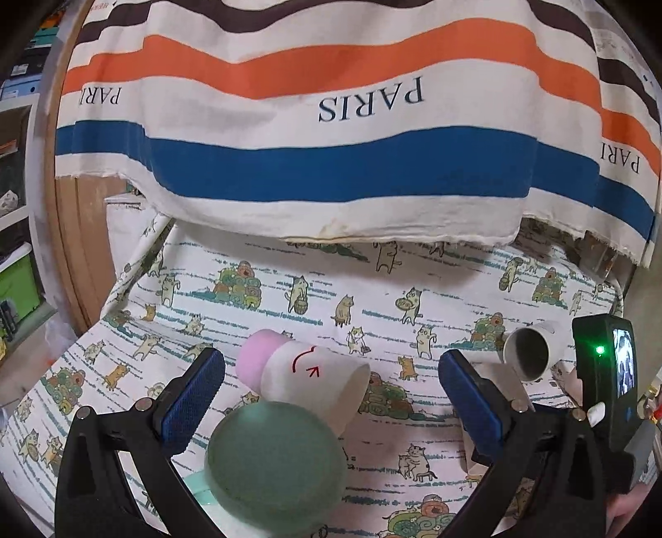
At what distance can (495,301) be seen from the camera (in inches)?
12.92

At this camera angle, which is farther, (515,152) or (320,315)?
(320,315)

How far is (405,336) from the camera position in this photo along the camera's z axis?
33.9 cm

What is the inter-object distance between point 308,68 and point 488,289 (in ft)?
1.25

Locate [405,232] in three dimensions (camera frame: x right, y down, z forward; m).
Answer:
(0.069, -0.040, 0.223)

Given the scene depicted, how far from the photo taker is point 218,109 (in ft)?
0.73

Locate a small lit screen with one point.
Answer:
(624, 363)

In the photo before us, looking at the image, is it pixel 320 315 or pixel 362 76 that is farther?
pixel 320 315

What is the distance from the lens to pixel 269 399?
18.9cm

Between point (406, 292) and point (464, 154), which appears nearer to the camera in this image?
point (464, 154)

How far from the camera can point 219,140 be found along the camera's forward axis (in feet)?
0.77

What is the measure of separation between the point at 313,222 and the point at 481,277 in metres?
0.25

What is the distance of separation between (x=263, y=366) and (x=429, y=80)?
0.30m

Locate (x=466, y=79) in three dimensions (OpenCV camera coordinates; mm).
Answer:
(125, -181, 155)

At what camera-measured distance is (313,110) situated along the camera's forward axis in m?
0.24

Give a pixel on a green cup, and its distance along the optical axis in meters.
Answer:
[275,459], 0.102 meters

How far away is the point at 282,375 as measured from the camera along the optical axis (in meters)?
0.19

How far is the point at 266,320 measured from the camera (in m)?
0.34

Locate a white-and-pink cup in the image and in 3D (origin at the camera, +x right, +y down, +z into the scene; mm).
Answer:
(306, 379), at (-18, 76, 178)

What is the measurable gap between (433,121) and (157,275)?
1.290 ft
